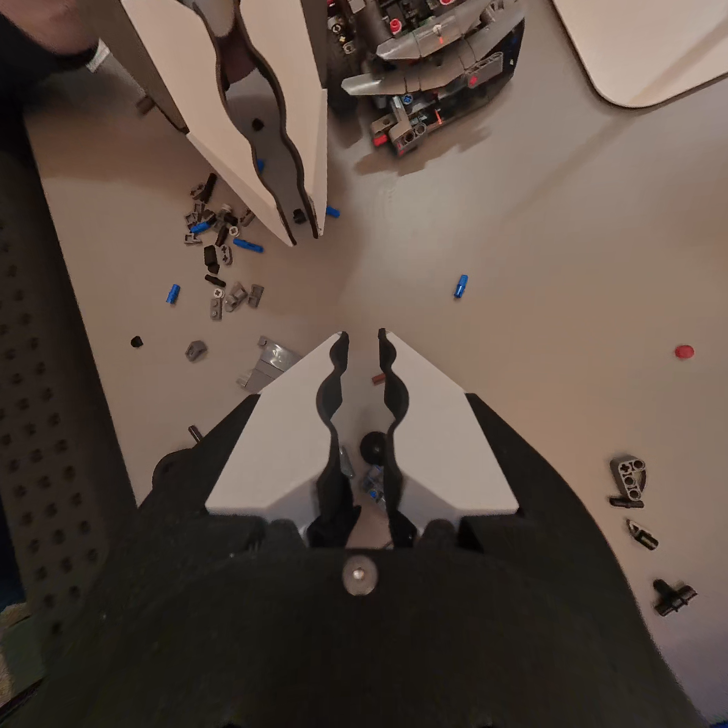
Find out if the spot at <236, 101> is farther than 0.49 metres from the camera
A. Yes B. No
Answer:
B. No
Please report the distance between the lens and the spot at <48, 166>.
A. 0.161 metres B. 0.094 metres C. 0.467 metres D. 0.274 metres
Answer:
D. 0.274 metres
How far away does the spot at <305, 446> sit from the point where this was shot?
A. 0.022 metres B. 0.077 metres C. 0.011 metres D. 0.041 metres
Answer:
B. 0.077 metres
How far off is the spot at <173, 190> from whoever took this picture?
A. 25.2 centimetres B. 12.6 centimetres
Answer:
A. 25.2 centimetres
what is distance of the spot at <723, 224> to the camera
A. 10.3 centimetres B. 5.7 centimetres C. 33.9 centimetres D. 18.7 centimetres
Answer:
D. 18.7 centimetres
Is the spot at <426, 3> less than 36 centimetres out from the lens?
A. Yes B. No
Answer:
A. Yes
